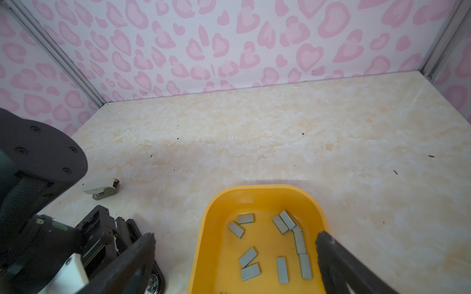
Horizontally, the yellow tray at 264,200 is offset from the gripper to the right.
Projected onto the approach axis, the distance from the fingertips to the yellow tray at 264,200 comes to 5.5 inches.
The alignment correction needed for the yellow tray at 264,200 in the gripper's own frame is 2.0 inches to the right and 4.1 inches down.
